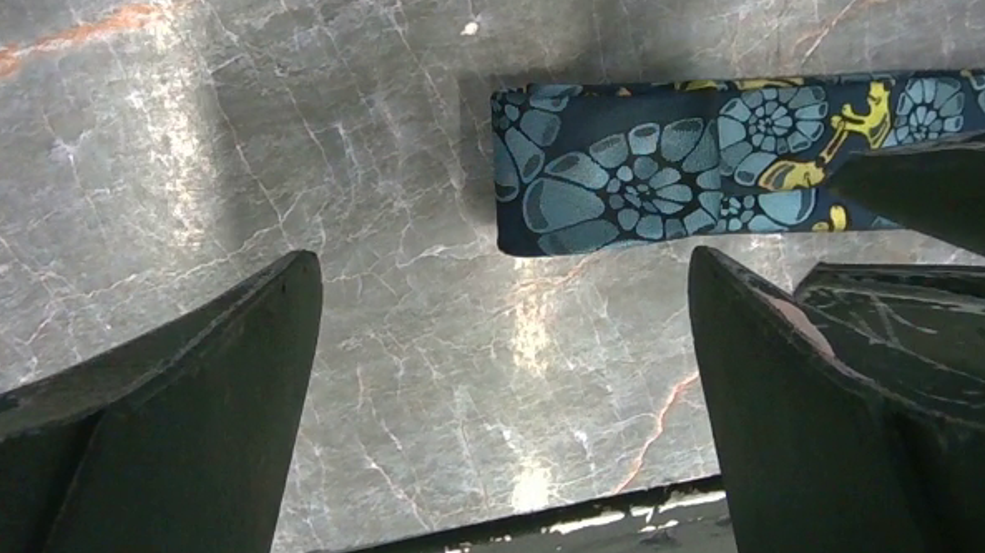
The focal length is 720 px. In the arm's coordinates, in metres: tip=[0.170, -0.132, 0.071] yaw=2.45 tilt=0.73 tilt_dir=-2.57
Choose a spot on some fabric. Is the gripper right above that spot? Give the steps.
Fabric: pixel (633, 163)
Going straight down, the gripper lands at: (446, 200)
Offset right in the picture: about 0.041 m
Offset up in the picture: about 0.015 m
Picture right, in the arm's axes = (cos(yaw), sin(yaw)) = (cos(2.45), sin(2.45)) = (-0.770, 0.638)
Picture up, in the arm's axes = (-sin(yaw), cos(yaw)) = (-0.638, -0.770)
Move = offset right * picture right + offset up * picture up = 0.041 * (-0.770, 0.638) + 0.015 * (-0.638, -0.770) = (-0.041, 0.015) m
New position = tip + move = (0.170, -0.132) + (-0.041, 0.015) = (0.129, -0.117) m
Length of the move = sqrt((-0.041)^2 + 0.015^2) = 0.044 m
Lined up (within 0.02 m)? 0.044 >= 0.02, so no
